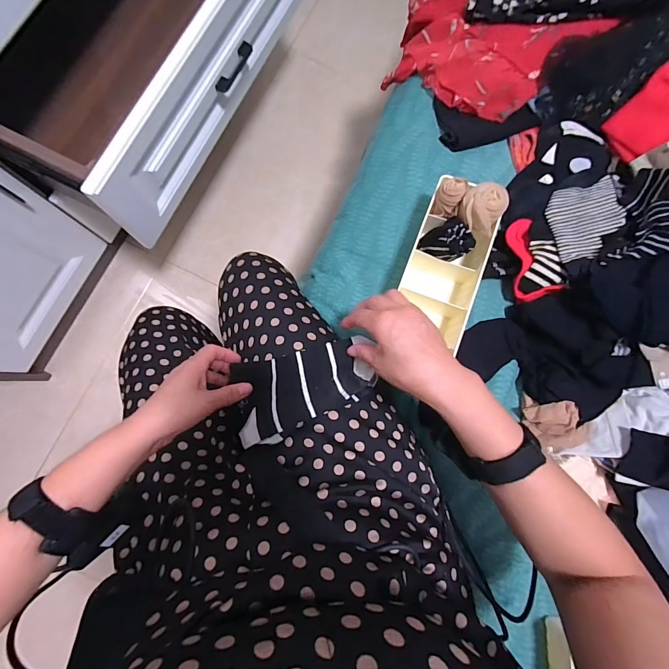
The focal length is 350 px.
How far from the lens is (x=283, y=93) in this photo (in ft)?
3.618

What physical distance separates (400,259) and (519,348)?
0.205m

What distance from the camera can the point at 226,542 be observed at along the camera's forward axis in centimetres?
31.1

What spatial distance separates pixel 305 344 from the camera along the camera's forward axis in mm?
416

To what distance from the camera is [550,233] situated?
0.479 meters

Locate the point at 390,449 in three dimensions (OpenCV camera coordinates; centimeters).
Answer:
(6.2, 12.7, 38.3)

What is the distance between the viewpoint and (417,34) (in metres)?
0.590

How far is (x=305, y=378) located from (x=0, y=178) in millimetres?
632

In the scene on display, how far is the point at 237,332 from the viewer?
17.64 inches

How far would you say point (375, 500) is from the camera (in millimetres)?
354

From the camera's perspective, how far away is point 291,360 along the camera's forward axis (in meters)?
0.402

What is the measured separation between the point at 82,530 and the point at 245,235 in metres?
0.857

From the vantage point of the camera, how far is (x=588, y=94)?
505mm

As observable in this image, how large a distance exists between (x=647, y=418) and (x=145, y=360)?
65.4 centimetres

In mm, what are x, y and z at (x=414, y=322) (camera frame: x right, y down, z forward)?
(76, -11, 328)

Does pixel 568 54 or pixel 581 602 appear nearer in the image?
pixel 581 602

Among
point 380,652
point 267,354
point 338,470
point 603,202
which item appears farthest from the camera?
point 603,202

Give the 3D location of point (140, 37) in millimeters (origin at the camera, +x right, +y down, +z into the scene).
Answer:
(-385, -589, 686)

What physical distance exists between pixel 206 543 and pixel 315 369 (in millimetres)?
195

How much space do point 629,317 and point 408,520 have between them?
0.333m

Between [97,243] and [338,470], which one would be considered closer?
[338,470]

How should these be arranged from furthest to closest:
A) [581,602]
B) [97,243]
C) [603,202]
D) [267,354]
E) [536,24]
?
[97,243] > [536,24] > [603,202] > [267,354] > [581,602]

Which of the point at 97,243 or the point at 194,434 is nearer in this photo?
the point at 194,434
